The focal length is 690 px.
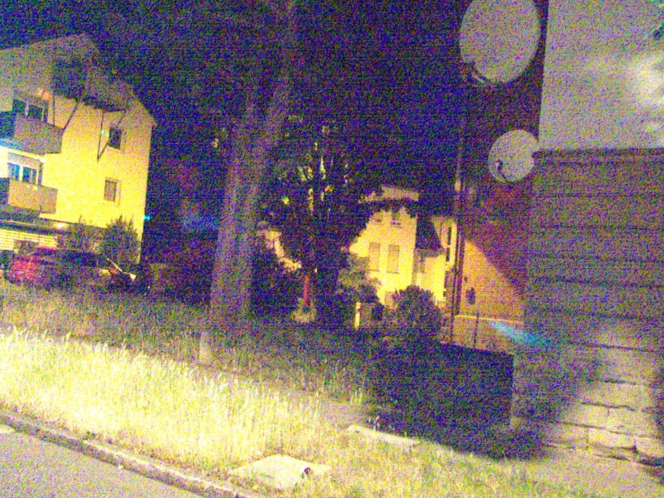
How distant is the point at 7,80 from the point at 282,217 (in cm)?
1604

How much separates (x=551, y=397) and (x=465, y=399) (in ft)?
7.28

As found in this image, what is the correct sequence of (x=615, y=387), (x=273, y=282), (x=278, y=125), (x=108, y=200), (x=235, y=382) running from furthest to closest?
(x=108, y=200) > (x=273, y=282) > (x=278, y=125) > (x=235, y=382) > (x=615, y=387)

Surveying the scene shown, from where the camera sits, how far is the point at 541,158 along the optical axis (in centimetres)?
752

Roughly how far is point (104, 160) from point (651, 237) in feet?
105

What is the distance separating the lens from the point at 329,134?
20.4 meters

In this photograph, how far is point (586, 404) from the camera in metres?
7.09

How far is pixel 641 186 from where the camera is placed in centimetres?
710

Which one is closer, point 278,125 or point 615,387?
point 615,387

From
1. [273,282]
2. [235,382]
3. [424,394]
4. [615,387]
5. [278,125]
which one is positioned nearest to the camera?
[615,387]

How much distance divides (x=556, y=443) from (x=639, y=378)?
101 centimetres

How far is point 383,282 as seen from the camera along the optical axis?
4217 cm

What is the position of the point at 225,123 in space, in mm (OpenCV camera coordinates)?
(-3666, -4109, 23626)

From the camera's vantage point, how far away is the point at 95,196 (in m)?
34.5

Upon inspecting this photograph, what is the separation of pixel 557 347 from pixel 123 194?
1266 inches

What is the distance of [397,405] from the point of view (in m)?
8.51

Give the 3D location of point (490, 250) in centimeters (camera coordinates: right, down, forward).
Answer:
(478, 5, 2168)

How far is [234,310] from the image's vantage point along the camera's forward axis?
11.9m

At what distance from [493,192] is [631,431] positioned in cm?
1545

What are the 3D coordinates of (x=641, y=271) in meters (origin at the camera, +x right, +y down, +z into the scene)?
(3.00, 0.22, 7.03)

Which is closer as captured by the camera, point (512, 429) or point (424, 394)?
point (512, 429)

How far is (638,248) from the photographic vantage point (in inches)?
278

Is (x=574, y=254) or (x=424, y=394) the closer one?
(x=574, y=254)
